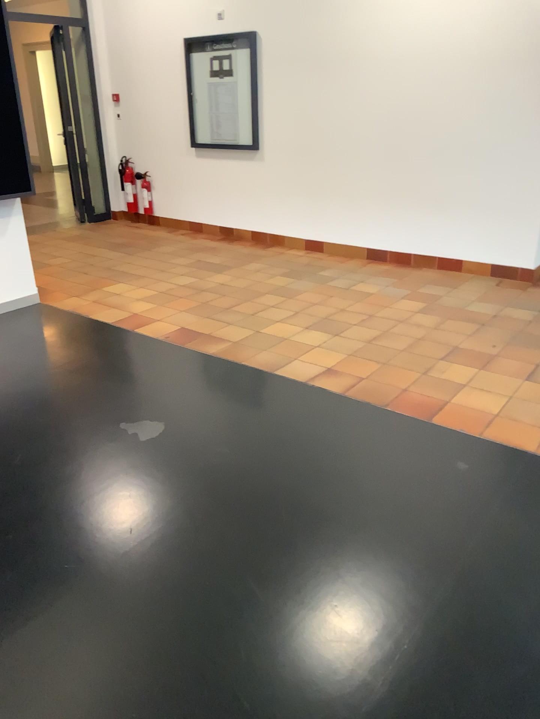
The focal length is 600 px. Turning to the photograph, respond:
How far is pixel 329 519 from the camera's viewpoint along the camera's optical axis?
229 cm

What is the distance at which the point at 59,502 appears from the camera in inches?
94.9

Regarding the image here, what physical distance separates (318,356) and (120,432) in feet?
4.50

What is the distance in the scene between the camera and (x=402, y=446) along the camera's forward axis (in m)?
2.78

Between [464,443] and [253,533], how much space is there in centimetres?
115

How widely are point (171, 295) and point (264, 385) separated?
1848 millimetres

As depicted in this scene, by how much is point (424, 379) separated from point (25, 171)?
313 cm

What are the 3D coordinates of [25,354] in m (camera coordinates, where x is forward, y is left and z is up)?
(3.84, 1.57, -0.01)

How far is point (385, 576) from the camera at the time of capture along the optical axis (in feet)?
6.61

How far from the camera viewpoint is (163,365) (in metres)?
3.66

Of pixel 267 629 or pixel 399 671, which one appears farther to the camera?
pixel 267 629

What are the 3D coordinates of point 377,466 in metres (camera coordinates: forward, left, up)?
(2.63, -0.48, -0.51)

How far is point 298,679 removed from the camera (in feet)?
5.47

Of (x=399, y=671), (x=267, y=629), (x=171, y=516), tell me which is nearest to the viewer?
(x=399, y=671)

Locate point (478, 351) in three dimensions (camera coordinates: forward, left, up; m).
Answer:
(3.80, -1.33, 0.00)

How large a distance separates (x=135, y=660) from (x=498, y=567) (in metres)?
1.22

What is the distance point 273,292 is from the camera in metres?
4.98

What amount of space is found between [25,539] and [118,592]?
0.49 metres

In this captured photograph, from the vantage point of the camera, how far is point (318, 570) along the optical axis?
2.04 metres

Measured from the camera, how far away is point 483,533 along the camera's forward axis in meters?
2.19

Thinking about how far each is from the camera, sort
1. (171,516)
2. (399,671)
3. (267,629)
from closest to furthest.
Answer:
(399,671) → (267,629) → (171,516)

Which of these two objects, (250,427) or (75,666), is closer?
(75,666)

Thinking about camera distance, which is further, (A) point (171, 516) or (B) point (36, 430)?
(B) point (36, 430)
